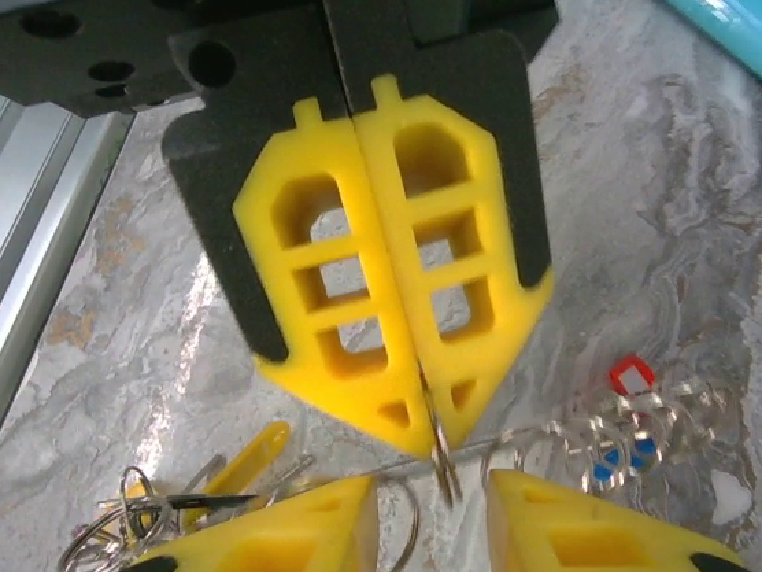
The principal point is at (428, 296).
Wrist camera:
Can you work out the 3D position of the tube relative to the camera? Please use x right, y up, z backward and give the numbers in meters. (0.178, 0.145, -0.287)
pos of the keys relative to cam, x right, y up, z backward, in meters (0.088, -0.035, -0.235)
